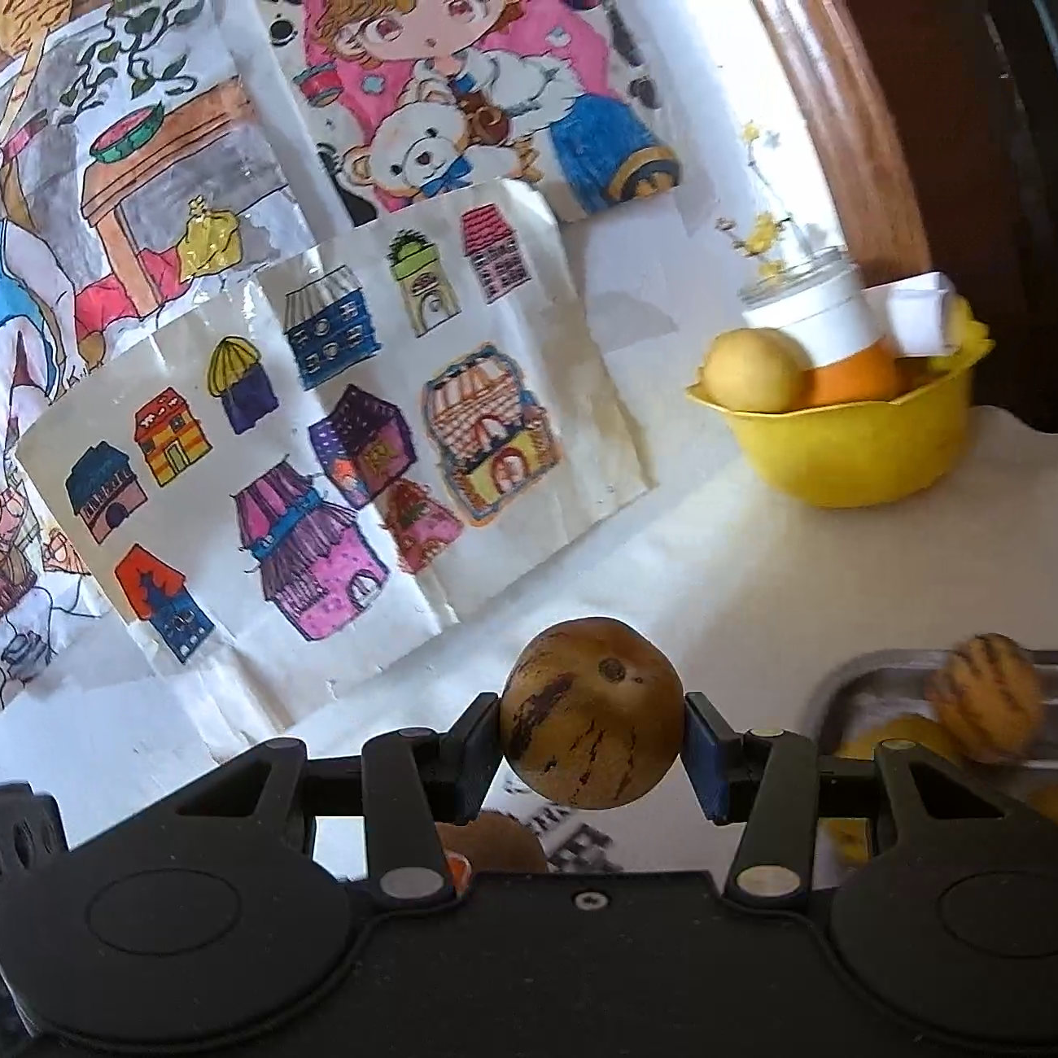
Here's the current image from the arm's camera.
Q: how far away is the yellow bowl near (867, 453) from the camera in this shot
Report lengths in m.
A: 0.336 m
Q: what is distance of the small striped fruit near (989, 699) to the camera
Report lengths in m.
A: 0.192 m
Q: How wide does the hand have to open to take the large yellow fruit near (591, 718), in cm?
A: 3.8 cm
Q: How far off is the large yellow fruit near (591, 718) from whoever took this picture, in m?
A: 0.118 m
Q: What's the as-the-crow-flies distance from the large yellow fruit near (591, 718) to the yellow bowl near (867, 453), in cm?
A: 29.0 cm
